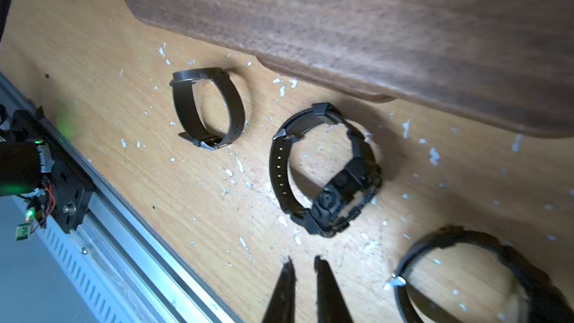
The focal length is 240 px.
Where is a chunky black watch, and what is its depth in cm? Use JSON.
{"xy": [325, 219], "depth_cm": 13.6}
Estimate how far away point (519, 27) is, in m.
0.081
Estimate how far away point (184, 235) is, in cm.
24.1
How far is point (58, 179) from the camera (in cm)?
30.4
